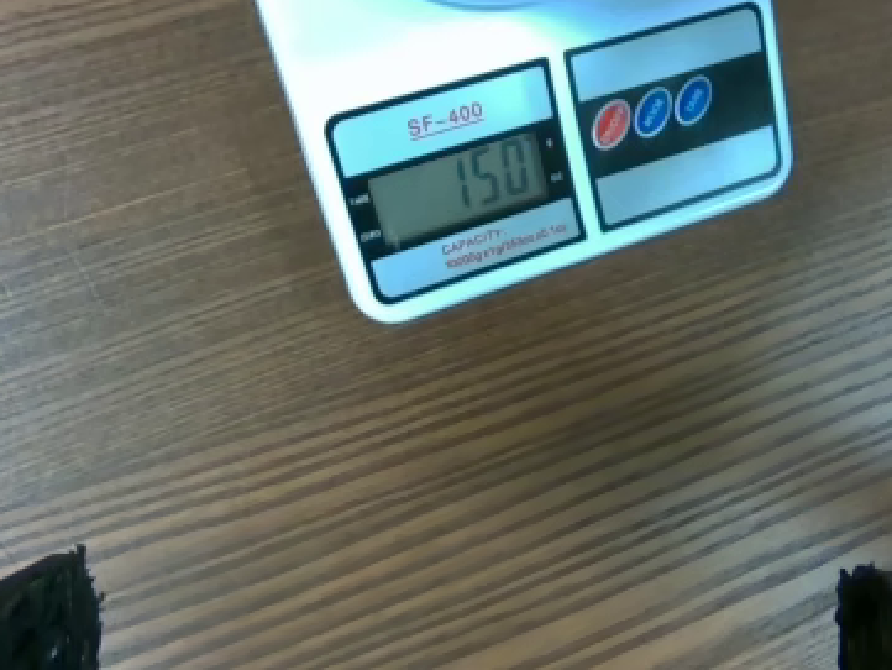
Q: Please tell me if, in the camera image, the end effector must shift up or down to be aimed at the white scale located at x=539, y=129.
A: To point straight at the white scale, the robot's hand shifts in its camera picture up.
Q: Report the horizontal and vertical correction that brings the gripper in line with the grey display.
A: Lining the jaws up with the grey display requires a translation of 0.7 cm left and 0.5 cm up.
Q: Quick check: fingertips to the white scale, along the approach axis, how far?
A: For the fingertips to be even with the white scale, the arm must advance 16.6 cm.
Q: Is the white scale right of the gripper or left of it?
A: To bring the tool in line with the white scale, nudge it right.
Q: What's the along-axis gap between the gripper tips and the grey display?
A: Only counting the approach direction, the grey display is forward of the fingertip plane by 15.6 cm.
